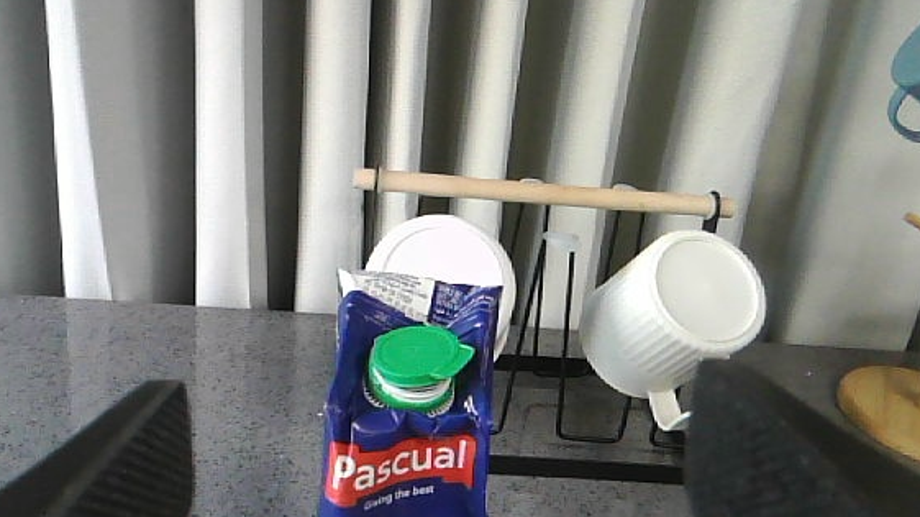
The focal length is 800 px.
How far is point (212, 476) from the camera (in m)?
0.489
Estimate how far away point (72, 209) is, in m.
0.643
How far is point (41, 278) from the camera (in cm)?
70.4
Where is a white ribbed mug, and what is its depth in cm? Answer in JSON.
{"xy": [681, 306], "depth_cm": 45.3}
